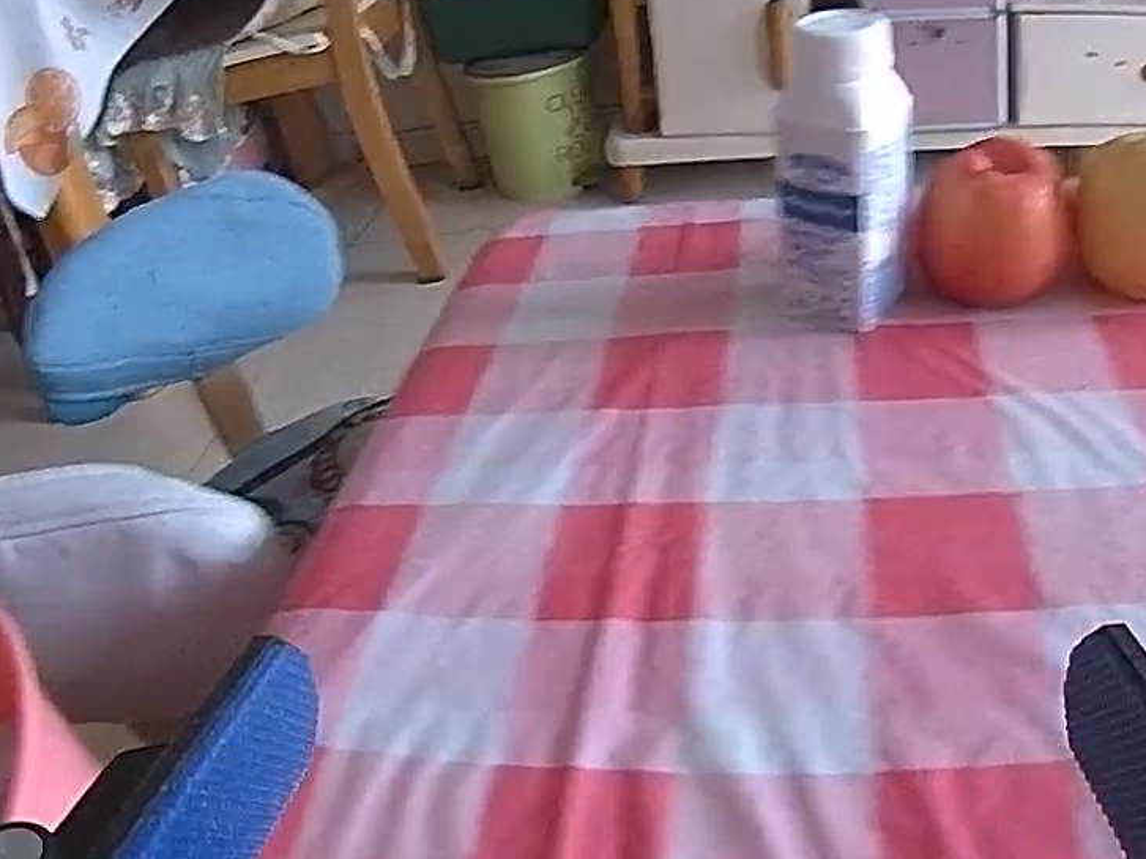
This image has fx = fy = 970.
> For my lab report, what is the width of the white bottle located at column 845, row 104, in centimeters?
5.5
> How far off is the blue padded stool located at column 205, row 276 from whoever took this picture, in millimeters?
643
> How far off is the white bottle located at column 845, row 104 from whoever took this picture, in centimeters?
37.3
